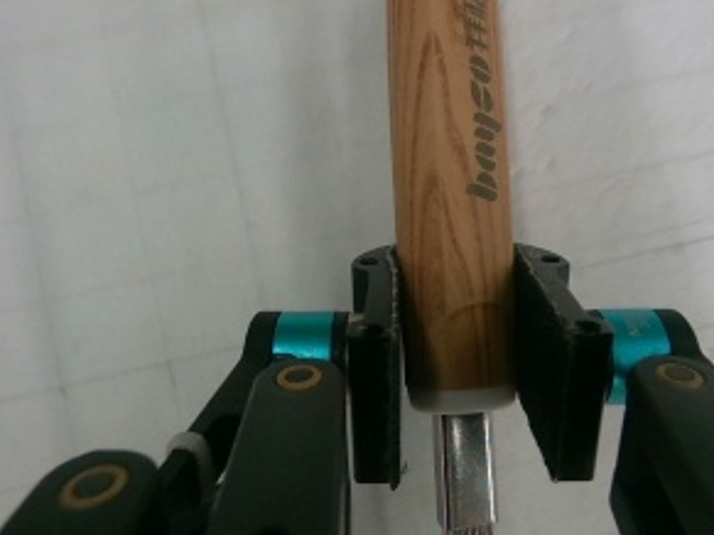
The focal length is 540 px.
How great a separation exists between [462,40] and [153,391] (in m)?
0.095

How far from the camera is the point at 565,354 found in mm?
65

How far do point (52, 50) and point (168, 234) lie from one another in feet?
0.168

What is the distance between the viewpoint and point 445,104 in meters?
0.081

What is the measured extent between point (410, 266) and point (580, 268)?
5.4 centimetres

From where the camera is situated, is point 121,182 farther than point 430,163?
Yes

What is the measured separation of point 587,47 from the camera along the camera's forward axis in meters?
0.121

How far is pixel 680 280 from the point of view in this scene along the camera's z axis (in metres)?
0.115

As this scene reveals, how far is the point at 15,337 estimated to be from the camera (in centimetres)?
12.3

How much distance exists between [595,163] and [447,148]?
5.6 centimetres

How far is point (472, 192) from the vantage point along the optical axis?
0.080 m

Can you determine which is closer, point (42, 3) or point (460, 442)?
point (460, 442)

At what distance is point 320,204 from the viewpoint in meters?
0.121

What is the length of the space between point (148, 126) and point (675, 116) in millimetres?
122

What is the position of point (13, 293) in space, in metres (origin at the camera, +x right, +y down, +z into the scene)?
(-0.075, 0.006, 0.123)

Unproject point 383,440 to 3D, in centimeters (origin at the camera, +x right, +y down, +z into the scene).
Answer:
(0.4, 2.3, 7.0)

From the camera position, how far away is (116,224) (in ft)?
0.405

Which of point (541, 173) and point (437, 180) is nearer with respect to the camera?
point (437, 180)

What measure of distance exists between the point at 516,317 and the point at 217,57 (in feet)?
0.301

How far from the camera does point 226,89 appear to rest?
12.5 centimetres

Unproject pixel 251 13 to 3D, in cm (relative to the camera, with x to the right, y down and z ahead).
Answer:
(-2.4, -5.9, 12.6)
